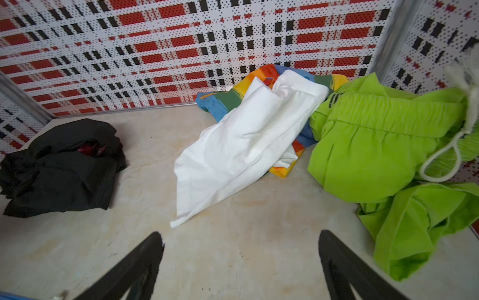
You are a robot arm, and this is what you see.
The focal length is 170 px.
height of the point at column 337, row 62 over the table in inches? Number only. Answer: 2.3
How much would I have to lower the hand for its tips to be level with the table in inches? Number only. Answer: 8.3
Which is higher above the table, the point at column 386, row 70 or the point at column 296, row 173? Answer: point at column 386, row 70
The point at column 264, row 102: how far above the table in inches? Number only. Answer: 5.9
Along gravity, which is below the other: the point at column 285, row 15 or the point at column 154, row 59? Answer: point at column 154, row 59
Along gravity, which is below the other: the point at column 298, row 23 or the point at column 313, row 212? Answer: point at column 313, row 212
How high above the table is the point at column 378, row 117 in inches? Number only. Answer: 5.2
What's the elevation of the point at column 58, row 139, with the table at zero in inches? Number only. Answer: 3.9
